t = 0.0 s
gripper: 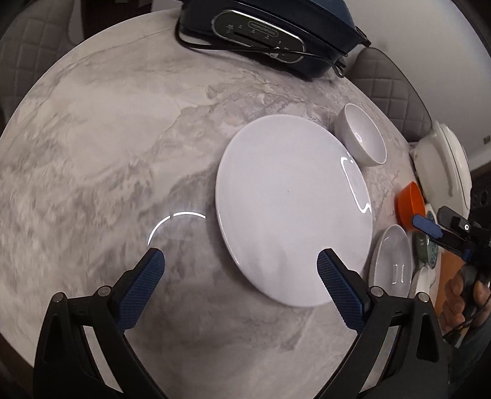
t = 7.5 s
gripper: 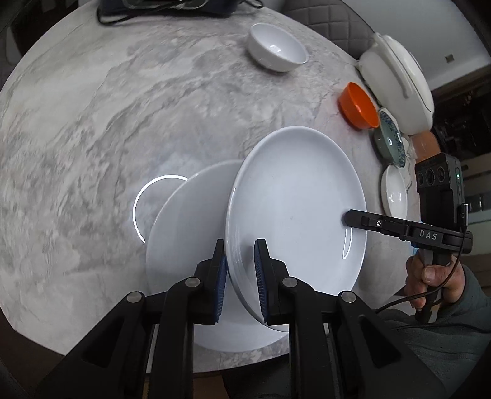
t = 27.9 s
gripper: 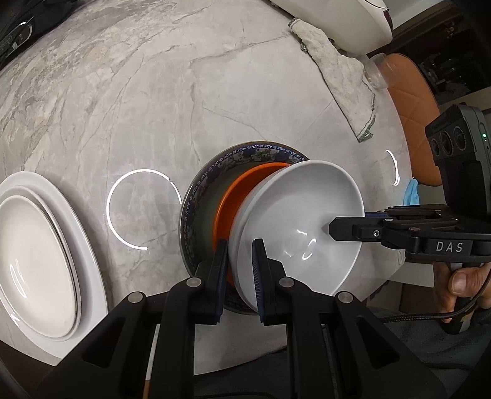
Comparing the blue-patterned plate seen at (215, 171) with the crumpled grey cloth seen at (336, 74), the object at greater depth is the crumpled grey cloth.
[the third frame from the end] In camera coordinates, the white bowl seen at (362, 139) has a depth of 283 millimeters.
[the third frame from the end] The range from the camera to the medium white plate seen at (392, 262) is 271 millimeters.
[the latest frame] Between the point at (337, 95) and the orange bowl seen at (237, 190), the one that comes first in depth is the orange bowl seen at (237, 190).
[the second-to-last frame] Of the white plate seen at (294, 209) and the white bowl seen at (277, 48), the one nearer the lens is the white plate.
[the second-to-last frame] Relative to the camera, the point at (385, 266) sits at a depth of 346 millimeters.
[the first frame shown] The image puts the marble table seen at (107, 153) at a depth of 151 millimeters.
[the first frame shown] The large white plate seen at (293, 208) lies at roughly 213 millimeters from the camera.
